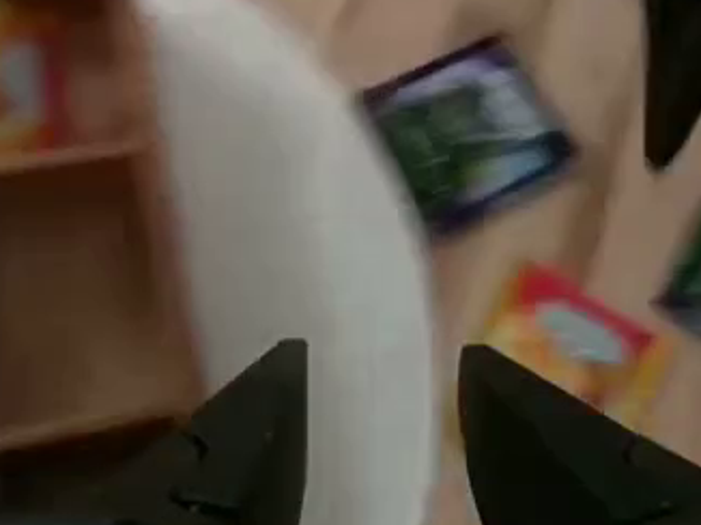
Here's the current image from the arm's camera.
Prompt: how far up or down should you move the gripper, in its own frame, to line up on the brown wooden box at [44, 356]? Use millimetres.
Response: down: 52 mm

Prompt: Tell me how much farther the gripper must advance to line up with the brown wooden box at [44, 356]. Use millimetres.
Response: approximately 105 mm

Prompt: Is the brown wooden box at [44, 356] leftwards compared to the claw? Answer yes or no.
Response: yes

